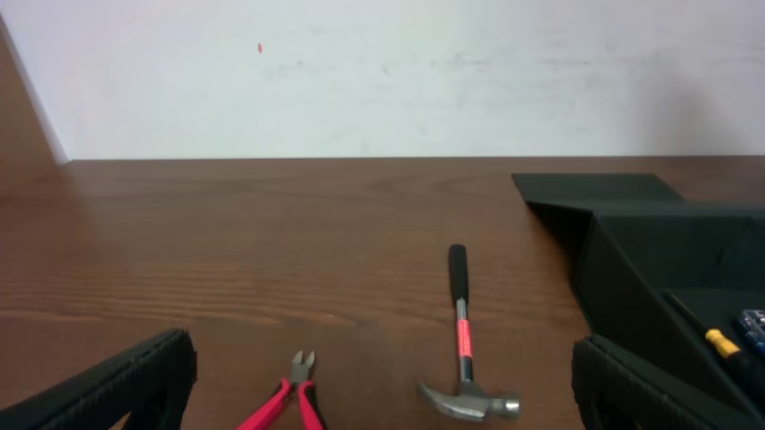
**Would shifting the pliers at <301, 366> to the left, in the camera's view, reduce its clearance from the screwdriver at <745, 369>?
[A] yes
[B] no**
[B]

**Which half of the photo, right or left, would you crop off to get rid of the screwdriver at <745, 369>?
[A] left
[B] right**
[B]

